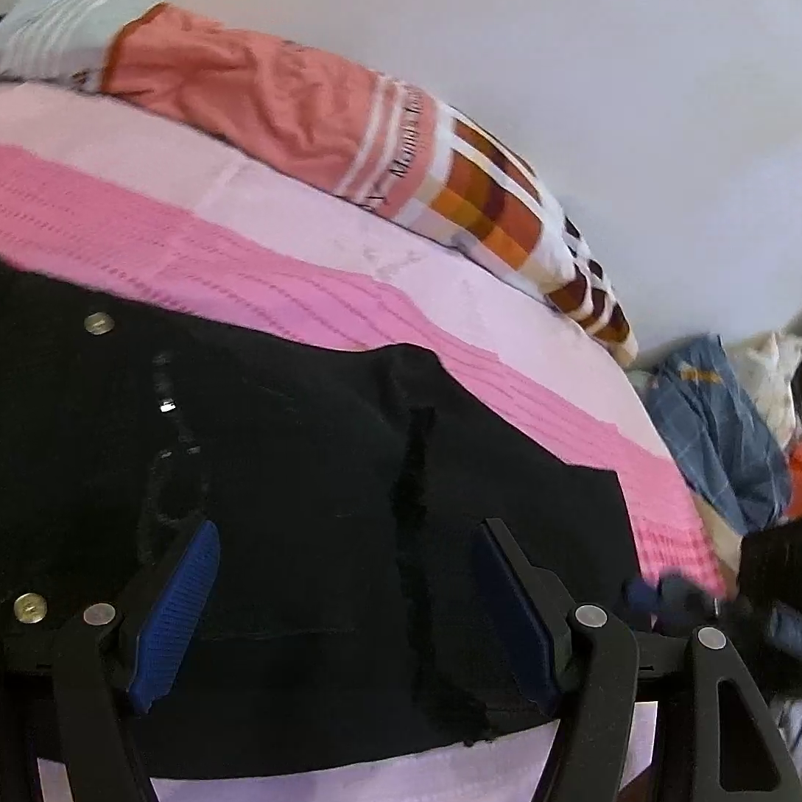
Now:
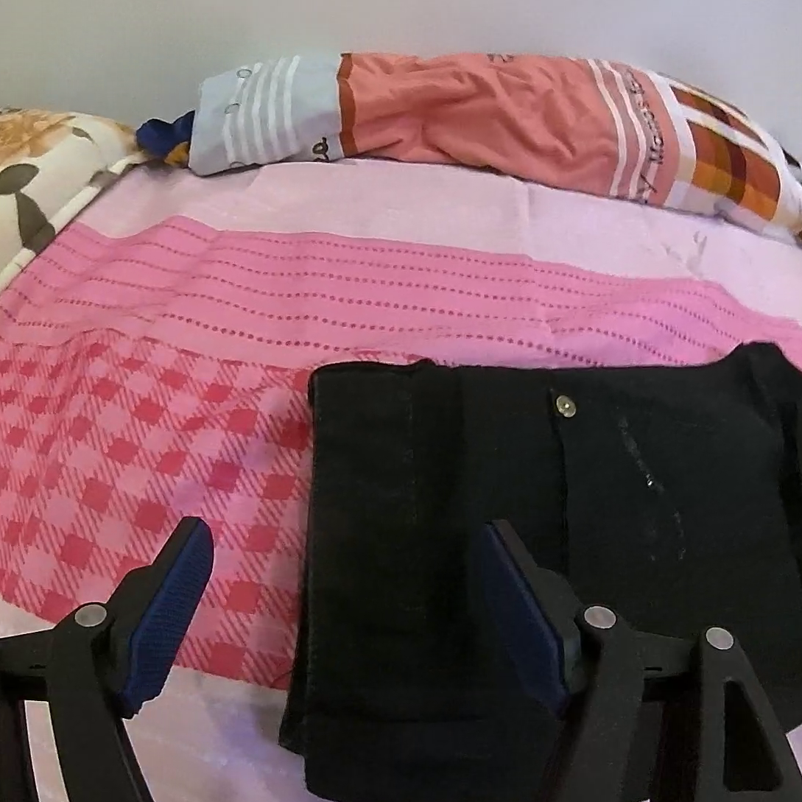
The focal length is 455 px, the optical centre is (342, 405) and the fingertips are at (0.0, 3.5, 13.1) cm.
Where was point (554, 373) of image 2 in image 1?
[120, 302]
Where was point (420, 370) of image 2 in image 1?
out of view
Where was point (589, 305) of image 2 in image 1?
[218, 262]
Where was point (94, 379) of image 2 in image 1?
out of view
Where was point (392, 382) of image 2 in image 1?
out of view
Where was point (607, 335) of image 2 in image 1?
[216, 289]
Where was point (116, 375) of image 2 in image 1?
out of view
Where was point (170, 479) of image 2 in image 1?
out of view
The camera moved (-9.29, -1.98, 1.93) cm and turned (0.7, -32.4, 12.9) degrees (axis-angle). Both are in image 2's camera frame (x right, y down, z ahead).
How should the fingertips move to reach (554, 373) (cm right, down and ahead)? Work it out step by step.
Same point in image 1: (120, 302)
Lens distortion: too large to triangulate
Estimated depth ≈ 18.7 cm
Right of the camera ≈ 9.4 cm
Down from the camera ≈ -1.4 cm
From the fingertips = (right, down, depth) − fingertips = (9.4, -1.4, 18.7) − (0.0, 3.5, 13.1) = (9.4, -4.9, 5.6) cm
Between the fingers? no
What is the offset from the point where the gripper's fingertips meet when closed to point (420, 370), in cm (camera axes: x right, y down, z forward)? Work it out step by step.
Same point in image 1: out of view, so can't triangulate
Estimated depth ≈ 18.3 cm
Right of the camera = (x − centre x) × depth / focal length = (420 − 342) × 18.3 / 455 = 3.1 cm
Down from the camera = (y − centre y) × depth / focal length = (370 − 405) × 18.3 / 455 = -1.4 cm
From the fingertips = (right, down, depth) − fingertips = (3.1, -1.4, 18.3) − (0.0, 3.5, 13.1) = (3.1, -4.9, 5.2) cm
Between the fingers? no
